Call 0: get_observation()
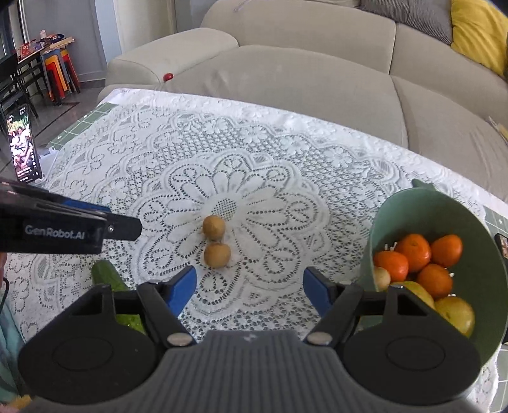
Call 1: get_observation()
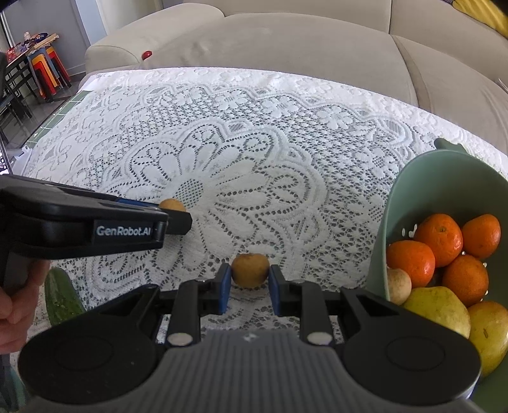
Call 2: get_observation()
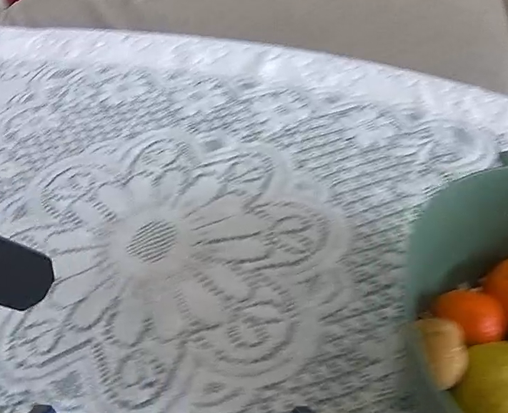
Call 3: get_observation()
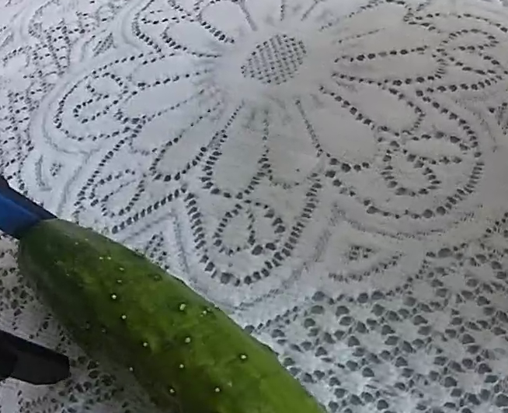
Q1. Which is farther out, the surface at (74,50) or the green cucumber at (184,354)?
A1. The surface at (74,50)

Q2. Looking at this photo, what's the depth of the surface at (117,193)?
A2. About 0.255 m

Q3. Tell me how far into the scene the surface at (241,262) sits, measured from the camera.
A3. About 0.216 m

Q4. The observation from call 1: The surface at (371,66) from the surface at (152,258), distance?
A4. About 0.541 m

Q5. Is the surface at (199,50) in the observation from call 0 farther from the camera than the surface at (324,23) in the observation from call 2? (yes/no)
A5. Yes

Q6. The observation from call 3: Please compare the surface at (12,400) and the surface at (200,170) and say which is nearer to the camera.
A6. The surface at (12,400)

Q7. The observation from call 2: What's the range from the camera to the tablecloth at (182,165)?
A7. About 0.406 m

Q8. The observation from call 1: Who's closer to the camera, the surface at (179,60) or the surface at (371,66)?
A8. The surface at (371,66)

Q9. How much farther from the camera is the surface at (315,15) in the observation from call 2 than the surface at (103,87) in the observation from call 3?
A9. 0.307 m

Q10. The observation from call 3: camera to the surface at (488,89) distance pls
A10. About 0.237 m

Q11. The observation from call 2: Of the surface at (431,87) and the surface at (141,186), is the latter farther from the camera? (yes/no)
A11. No

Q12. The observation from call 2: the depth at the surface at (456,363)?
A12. About 0.220 m

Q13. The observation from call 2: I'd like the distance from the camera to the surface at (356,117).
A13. About 0.454 m

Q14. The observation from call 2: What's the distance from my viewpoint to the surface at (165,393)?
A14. About 0.273 m

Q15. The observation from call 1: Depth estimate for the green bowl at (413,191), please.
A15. About 0.143 m

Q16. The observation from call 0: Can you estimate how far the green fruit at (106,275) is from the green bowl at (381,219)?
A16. About 0.275 m

